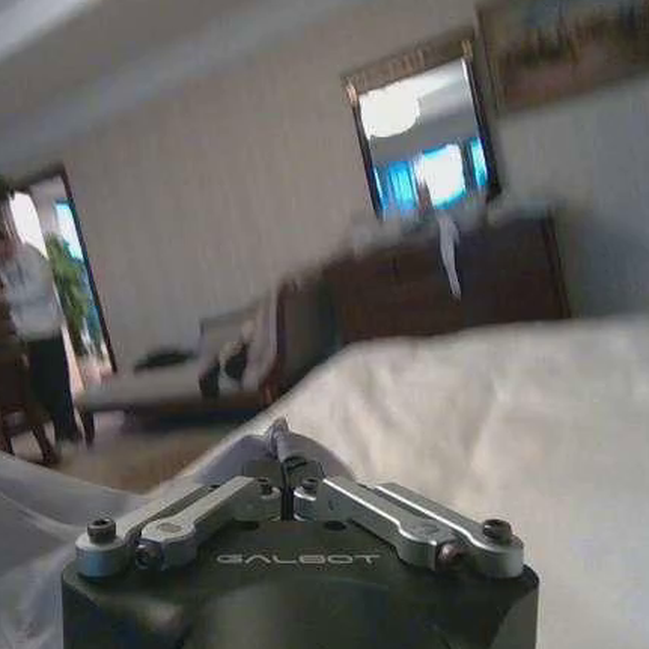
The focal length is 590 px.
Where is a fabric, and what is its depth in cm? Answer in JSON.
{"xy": [47, 353], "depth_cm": 385.6}
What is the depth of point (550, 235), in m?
2.738
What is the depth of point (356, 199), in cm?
364.8
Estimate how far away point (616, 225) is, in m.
3.016
